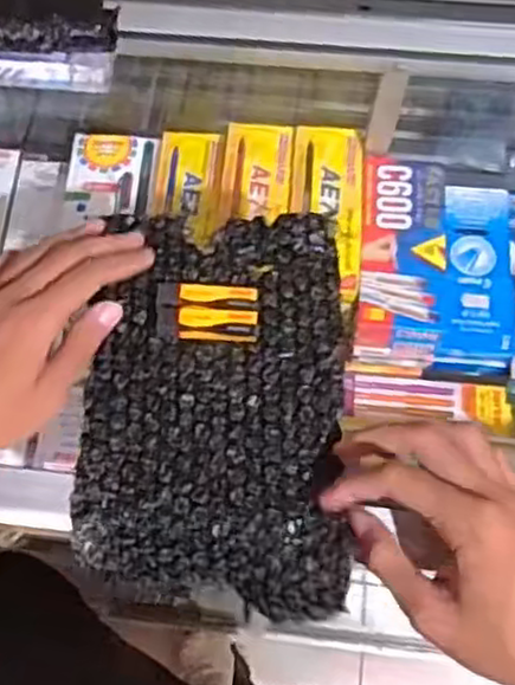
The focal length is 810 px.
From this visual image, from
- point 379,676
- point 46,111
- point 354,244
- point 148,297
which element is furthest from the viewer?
point 379,676

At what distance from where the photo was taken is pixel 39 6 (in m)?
0.530

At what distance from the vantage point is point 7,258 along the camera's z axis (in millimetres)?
476

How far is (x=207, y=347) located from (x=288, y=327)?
0.164ft

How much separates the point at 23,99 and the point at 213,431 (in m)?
0.447

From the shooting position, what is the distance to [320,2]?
1.015 metres

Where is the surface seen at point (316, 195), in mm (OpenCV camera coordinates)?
(48, -120, 665)

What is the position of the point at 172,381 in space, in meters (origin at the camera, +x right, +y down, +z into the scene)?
(-0.050, 0.023, 0.478)

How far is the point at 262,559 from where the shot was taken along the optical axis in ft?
1.466

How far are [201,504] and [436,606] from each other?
5.20 inches

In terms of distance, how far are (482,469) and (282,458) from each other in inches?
4.25

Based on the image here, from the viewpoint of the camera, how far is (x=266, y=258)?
508mm

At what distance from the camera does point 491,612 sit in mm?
391

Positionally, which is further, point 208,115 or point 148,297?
point 208,115

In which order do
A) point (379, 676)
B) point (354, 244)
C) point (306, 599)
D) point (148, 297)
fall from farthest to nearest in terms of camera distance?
1. point (379, 676)
2. point (354, 244)
3. point (148, 297)
4. point (306, 599)

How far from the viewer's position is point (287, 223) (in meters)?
0.514

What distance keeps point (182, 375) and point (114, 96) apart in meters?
0.377

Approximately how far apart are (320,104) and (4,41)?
0.291 meters

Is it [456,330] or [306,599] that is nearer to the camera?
[306,599]

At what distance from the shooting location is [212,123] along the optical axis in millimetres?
712

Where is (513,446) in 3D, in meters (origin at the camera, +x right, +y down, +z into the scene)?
(0.205, 0.083, 0.671)

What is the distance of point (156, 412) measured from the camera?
0.471 meters

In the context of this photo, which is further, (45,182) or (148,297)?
(45,182)
